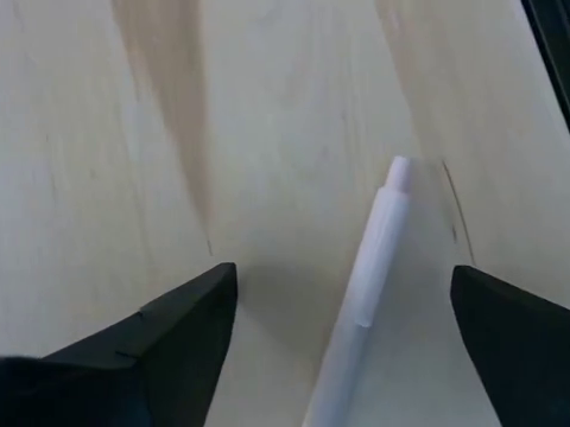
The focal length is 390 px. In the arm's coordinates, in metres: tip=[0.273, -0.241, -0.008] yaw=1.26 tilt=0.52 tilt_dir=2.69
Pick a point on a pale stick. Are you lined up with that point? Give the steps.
Pale stick: at (365, 295)
Where the gripper would land: (346, 283)
Error right in the picture ≈ 0.006 m
Error up in the picture ≈ -0.004 m
Picture right, in the arm's axes = (cos(yaw), sin(yaw)) = (cos(1.26), sin(1.26)) = (0.306, 0.952)
Picture up, in the arm's axes = (-sin(yaw), cos(yaw)) = (-0.952, 0.306)
Move = error right · picture right + error up · picture up = 0.006 · (0.306, 0.952) + (-0.004) · (-0.952, 0.306) = (0.006, 0.004) m
New position = tip + move = (0.273, -0.241) + (0.006, 0.004) = (0.279, -0.237) m
Distance to move = √(0.006² + 0.004²) = 0.007 m
Lined up (within 0.02 m)? 0.007 < 0.02, so yes
